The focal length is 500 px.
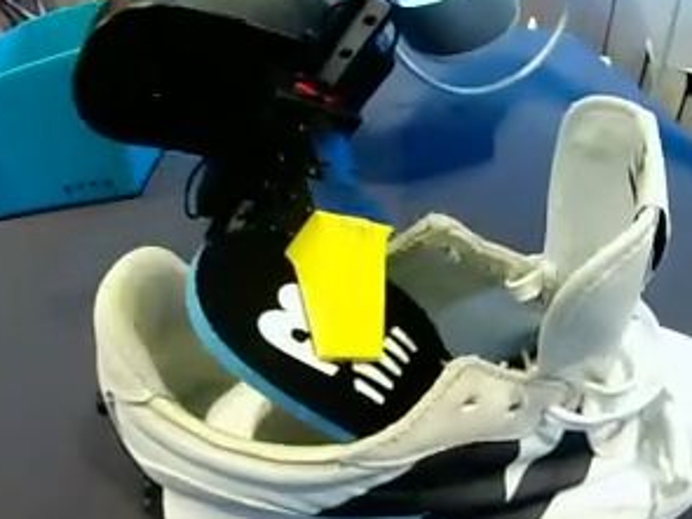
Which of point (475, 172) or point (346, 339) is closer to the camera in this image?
point (346, 339)

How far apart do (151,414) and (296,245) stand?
0.220 ft

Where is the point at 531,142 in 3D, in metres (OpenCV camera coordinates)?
(0.186, -0.126, 0.475)

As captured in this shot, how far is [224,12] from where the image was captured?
156mm

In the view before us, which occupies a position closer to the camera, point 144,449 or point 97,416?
point 144,449

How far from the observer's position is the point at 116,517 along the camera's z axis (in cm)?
19.1

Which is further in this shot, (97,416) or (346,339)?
(97,416)

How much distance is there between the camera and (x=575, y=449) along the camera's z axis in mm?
148

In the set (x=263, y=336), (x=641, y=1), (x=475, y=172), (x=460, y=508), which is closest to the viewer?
(x=263, y=336)

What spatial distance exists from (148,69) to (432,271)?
12.4cm

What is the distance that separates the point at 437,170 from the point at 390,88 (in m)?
0.202

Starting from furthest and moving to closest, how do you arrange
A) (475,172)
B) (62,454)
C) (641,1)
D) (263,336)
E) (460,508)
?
1. (641,1)
2. (475,172)
3. (62,454)
4. (460,508)
5. (263,336)

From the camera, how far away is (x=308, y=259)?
13.9cm

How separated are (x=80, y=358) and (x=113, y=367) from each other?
0.529 ft

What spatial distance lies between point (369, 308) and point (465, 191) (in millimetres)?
281

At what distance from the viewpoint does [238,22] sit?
0.159m

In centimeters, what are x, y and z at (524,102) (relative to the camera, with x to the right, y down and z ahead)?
(21.3, -20.0, 56.3)

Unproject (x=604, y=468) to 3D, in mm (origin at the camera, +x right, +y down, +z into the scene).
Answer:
(93, 71, 149)

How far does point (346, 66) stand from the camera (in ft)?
0.528

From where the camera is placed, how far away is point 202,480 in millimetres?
141

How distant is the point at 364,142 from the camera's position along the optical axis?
460 millimetres

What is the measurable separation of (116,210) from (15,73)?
5.92 inches

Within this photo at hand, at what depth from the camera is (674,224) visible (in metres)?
0.378
